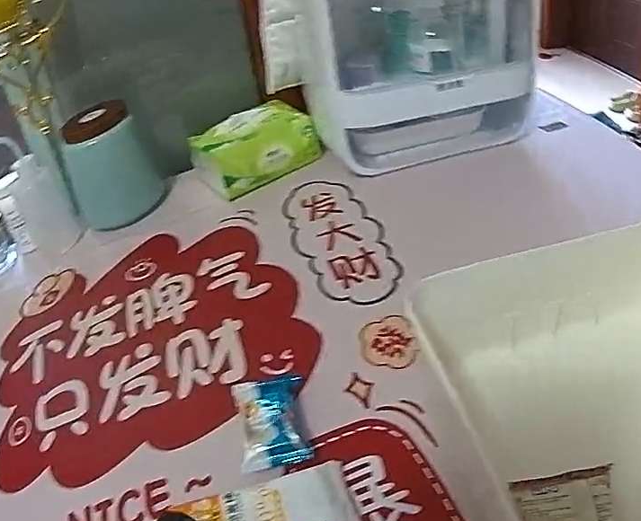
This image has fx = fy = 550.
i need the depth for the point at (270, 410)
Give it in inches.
Around 14.3 in.

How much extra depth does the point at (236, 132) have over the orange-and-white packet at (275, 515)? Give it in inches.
Around 12.1 in.

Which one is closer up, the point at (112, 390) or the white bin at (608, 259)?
The white bin at (608, 259).

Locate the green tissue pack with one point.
(257, 146)

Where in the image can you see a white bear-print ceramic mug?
White bear-print ceramic mug not found.

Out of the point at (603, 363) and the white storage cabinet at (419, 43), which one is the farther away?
The white storage cabinet at (419, 43).

